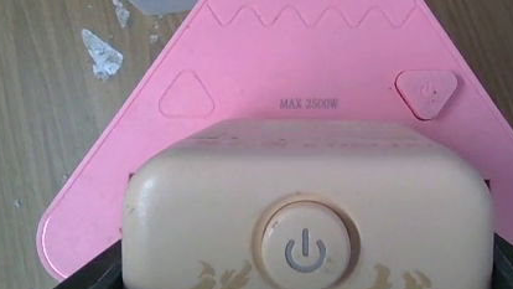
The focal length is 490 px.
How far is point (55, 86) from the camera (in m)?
0.268
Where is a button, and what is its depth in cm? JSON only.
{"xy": [305, 249], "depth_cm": 7.0}
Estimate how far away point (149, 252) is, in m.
0.072
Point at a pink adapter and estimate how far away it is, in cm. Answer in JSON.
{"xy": [310, 27], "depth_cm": 13.3}
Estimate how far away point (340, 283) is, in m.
0.071
